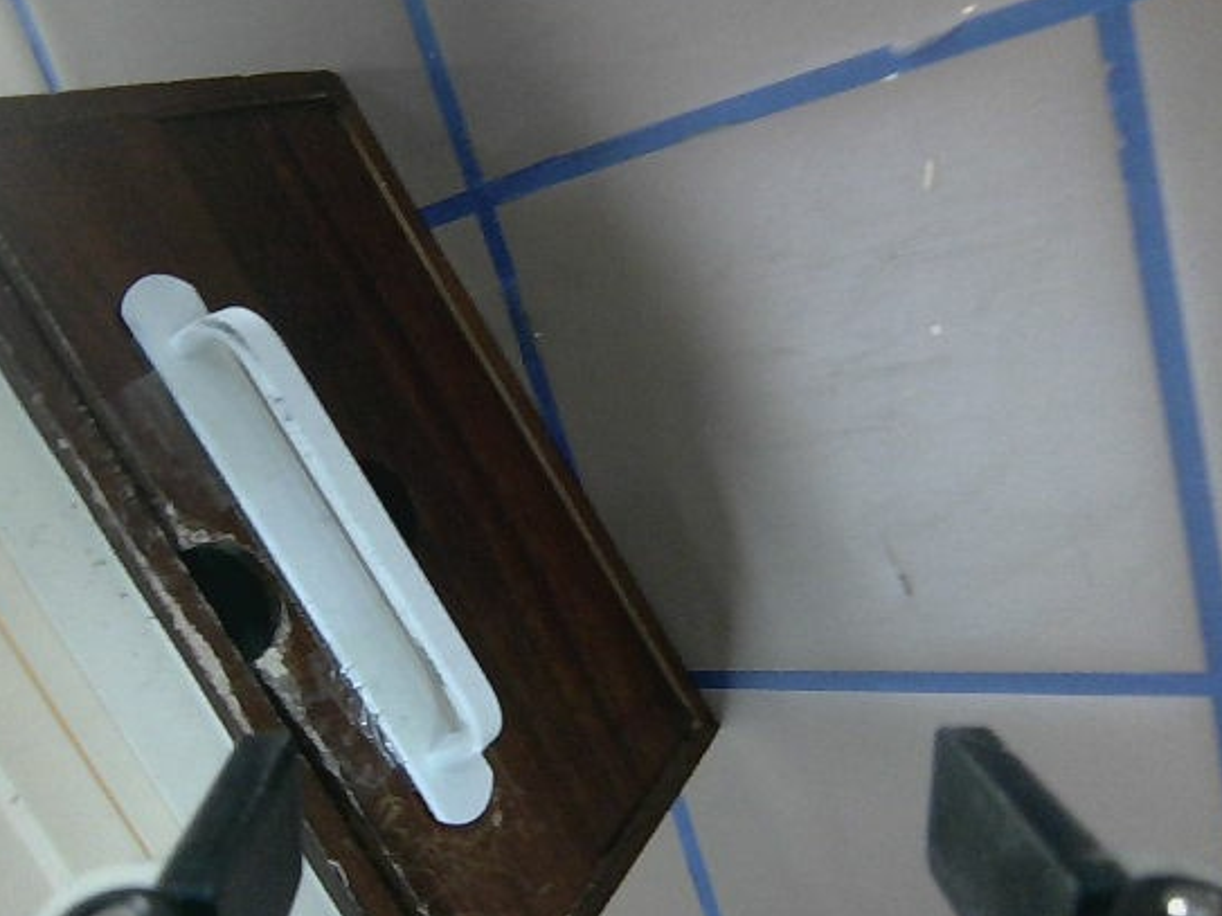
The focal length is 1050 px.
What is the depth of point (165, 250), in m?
0.346
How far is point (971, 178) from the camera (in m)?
0.348
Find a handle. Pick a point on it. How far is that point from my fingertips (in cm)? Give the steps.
Where the fingertips would meet: at (613, 742), depth ≈ 15.9 cm
Handle: at (253, 410), depth ≈ 33.0 cm
Ahead = object depth − fingertip depth = 33.0 − 15.9 = 17.1 cm
Right of the fingertips ≈ -10.1 cm
Down from the fingertips ≈ -6.3 cm
Total distance = √(ahead² + right² + down²) = √(17.1² + (-10.1)² + (-6.3)²) = 20.8 cm
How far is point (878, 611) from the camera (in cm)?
42.8
